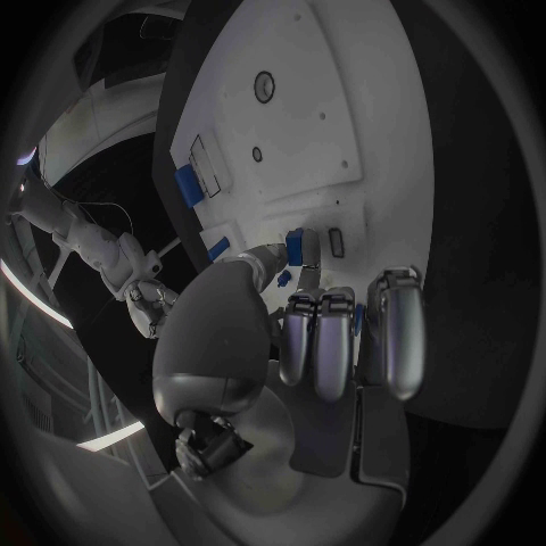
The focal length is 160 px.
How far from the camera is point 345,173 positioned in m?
0.096

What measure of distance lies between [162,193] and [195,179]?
0.414 metres

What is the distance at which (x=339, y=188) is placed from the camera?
113 millimetres

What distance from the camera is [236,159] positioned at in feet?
0.548

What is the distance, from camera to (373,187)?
94 millimetres

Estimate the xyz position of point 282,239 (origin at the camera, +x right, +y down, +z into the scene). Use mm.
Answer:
(8, -32, 177)

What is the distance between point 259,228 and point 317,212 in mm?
85

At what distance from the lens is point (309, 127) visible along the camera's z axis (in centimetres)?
9.3

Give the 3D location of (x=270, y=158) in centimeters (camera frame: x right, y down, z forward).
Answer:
(-0.5, -8.5, 12.9)

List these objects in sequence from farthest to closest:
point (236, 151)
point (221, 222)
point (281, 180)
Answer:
point (221, 222) → point (236, 151) → point (281, 180)

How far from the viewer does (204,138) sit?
0.155 m

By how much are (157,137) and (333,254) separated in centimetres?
48.8

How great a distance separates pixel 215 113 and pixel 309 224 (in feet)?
0.532

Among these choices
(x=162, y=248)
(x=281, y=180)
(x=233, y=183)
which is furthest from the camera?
(x=162, y=248)

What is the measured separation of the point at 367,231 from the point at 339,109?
0.257ft

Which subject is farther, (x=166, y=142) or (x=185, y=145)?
(x=166, y=142)

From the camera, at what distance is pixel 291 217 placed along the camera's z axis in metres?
0.151

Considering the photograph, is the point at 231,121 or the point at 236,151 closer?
the point at 231,121

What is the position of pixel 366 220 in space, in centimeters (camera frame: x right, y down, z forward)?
(7.4, -3.5, 11.1)

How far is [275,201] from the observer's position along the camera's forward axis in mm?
165

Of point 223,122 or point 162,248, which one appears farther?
point 162,248

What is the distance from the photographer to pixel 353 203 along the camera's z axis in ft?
0.359

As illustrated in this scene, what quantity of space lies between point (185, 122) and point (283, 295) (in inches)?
11.40
